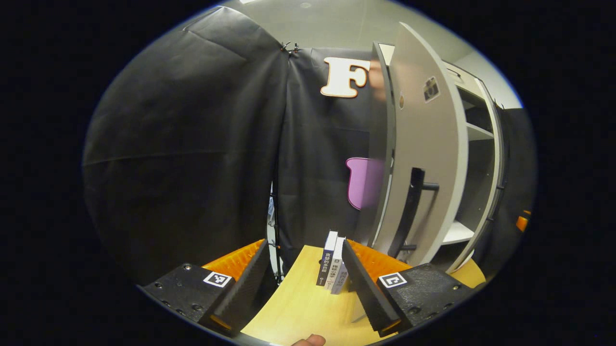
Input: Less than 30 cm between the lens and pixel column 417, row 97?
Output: yes
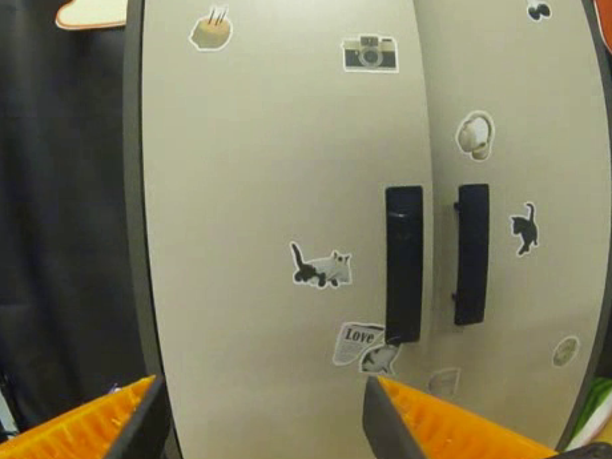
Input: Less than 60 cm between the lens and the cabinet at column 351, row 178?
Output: yes
